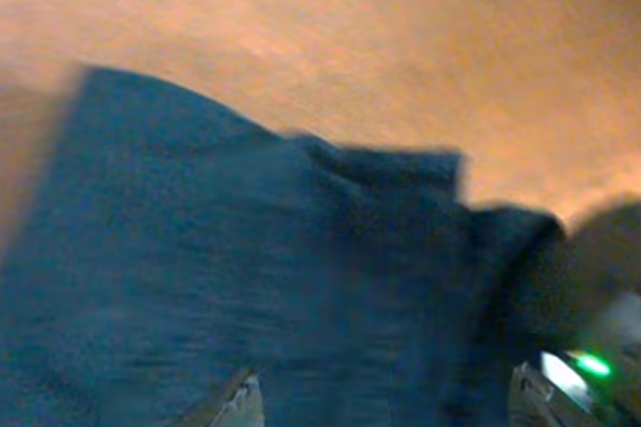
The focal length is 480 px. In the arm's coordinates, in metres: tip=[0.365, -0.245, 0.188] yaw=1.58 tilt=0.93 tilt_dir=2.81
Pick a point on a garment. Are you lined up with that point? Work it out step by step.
Garment: at (228, 247)
Spot straight below the gripper: (237, 409)
Offset right in the image ≈ -0.017 m
Offset up in the image ≈ 0.089 m
Image right, in the arm's axes = (cos(yaw), sin(yaw)) = (cos(1.58), sin(1.58)) = (-0.009, 1.000)
Image up, in the arm's axes = (-sin(yaw), cos(yaw)) = (-1.000, -0.009)
Move = offset right × image right + offset up × image up = -0.017 × (-0.009, 1.000) + 0.089 × (-1.000, -0.009) = (-0.089, -0.018) m
Target = tip + move = (0.365, -0.245) + (-0.089, -0.018) = (0.276, -0.263) m
Length of the move = √((-0.089)² + (-0.018)²) = 0.091 m
Lined up (within 0.02 m)? 0.091 ≥ 0.02, so no
